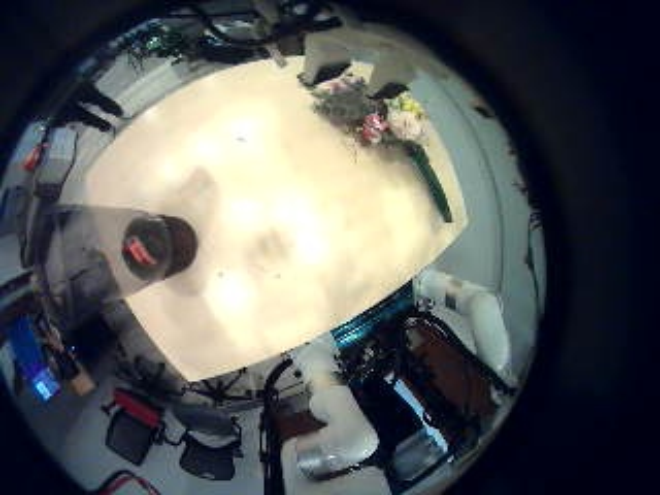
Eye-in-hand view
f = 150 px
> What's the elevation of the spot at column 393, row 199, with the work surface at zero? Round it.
Its height is 0 in.
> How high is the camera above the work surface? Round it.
It's 12 in up.
